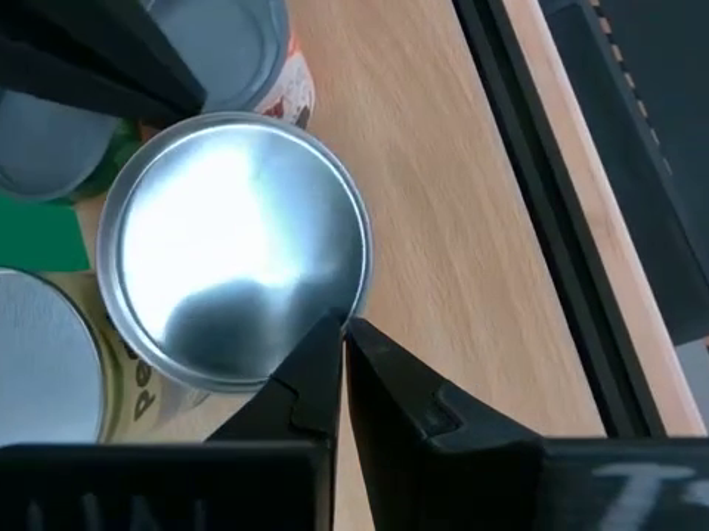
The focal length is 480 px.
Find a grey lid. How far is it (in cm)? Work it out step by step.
Location: (237, 245)
Edge pixels: (119, 329), (336, 161)
Apparent size = sqrt((336 - 119)^2 + (329 - 161)^2) = 274 px
Actual size ≈ 6.9 cm
Depth = focal length * actual size / apparent size = 480 * 6.9 / 274 = 12.1 cm
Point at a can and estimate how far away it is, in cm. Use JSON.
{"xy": [234, 39], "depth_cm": 16.6}
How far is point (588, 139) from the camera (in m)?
0.240
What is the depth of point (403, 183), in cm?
20.7
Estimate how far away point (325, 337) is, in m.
0.093
